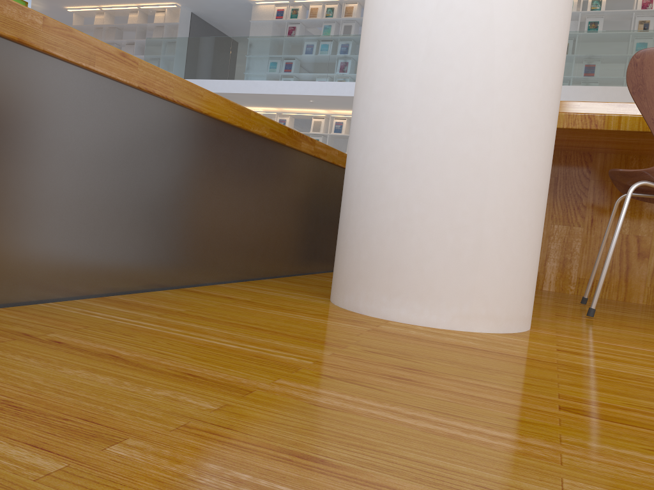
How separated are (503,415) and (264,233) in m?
1.00

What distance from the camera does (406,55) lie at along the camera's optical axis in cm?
105

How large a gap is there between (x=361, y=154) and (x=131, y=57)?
1.49 ft

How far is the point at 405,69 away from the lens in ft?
3.44

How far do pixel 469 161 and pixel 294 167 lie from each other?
26.8 inches

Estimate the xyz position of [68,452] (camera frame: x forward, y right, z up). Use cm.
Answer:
(37, -17, -14)

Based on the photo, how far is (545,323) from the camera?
4.13ft

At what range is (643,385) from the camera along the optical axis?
76cm

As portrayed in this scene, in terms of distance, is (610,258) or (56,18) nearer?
(610,258)

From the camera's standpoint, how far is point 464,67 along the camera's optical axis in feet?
3.31

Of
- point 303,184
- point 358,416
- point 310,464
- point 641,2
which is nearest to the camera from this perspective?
point 310,464

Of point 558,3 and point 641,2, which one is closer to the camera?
point 558,3

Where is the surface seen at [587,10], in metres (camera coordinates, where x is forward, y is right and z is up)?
(8.66, 3.98, 3.59)

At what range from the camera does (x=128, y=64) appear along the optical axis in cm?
95

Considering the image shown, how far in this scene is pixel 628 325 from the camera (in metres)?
1.41

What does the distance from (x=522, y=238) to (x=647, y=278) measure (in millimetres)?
1342

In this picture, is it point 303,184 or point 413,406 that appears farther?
point 303,184

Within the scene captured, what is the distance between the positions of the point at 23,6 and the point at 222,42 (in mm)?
9588

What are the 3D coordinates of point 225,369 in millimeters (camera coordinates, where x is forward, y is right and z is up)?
(602, -108, -133)

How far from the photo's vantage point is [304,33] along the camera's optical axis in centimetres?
1090

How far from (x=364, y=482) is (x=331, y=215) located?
5.10ft

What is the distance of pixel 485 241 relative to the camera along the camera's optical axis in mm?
1025

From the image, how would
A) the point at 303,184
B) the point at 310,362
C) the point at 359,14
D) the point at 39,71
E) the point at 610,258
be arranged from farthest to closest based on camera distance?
the point at 359,14 > the point at 303,184 > the point at 610,258 > the point at 39,71 > the point at 310,362
